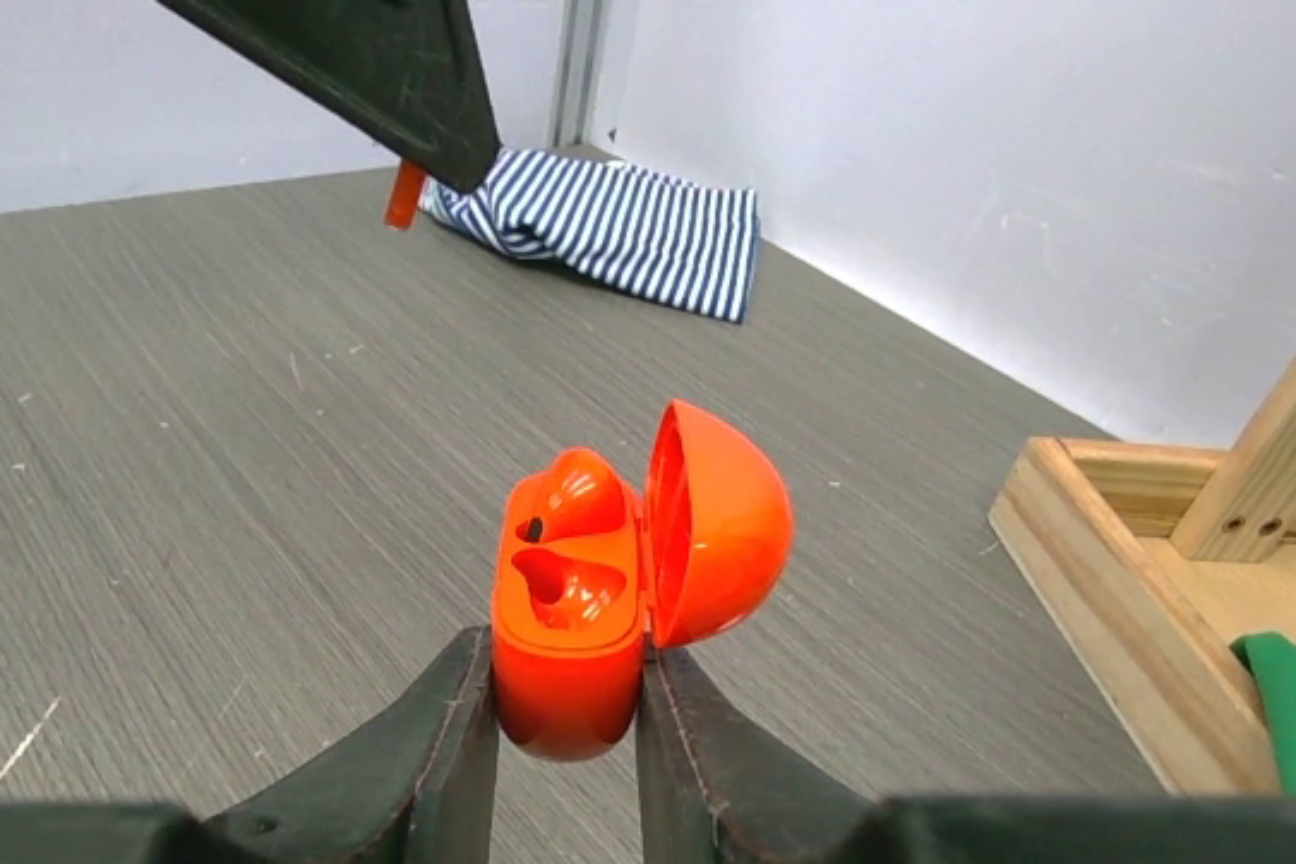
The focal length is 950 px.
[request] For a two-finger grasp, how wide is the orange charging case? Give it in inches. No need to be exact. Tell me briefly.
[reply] The breadth of the orange charging case is about 2 inches.
